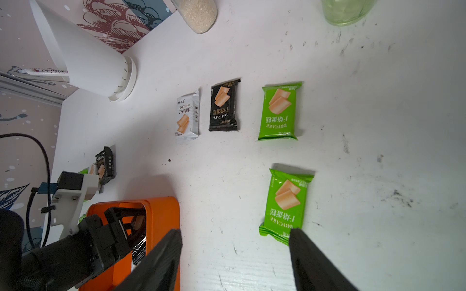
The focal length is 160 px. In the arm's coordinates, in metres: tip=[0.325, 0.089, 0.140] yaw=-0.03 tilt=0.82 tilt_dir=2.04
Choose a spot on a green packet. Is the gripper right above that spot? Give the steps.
Green packet: pixel (288, 186)
Where the gripper would land: (278, 210)
Error right in the picture ≈ 0.013 m
Error up in the picture ≈ 0.026 m
Picture right, in the arm's axes = (cos(yaw), sin(yaw)) = (cos(-0.03), sin(-0.03)) = (1.000, -0.030)
Picture up, in the arm's axes = (-sin(yaw), cos(yaw)) = (0.030, 1.000)
Move = error right · picture right + error up · picture up = 0.013 · (1.000, -0.030) + 0.026 · (0.030, 1.000) = (0.014, 0.026) m
Goal = tip + move = (0.325, 0.089) + (0.014, 0.026) = (0.339, 0.115) m
Length of the move = √(0.014² + 0.026²) = 0.030 m
Lined up (within 0.02 m)? 0.030 ≥ 0.02, so no
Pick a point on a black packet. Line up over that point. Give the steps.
Black packet: pixel (224, 122)
Where the gripper would land: (278, 210)
Error right in the picture ≈ -0.076 m
Error up in the picture ≈ 0.115 m
Picture right, in the arm's axes = (cos(yaw), sin(yaw)) = (cos(-0.03), sin(-0.03)) = (1.000, -0.030)
Picture up, in the arm's axes = (-sin(yaw), cos(yaw)) = (0.030, 1.000)
Move = error right · picture right + error up · picture up = -0.076 · (1.000, -0.030) + 0.115 · (0.030, 1.000) = (-0.073, 0.117) m
Goal = tip + move = (0.325, 0.089) + (-0.073, 0.117) = (0.252, 0.206) m
Length of the move = √((-0.073)² + 0.117²) = 0.138 m
Lined up before moving (within 0.02 m)? 0.138 ≥ 0.02, so no
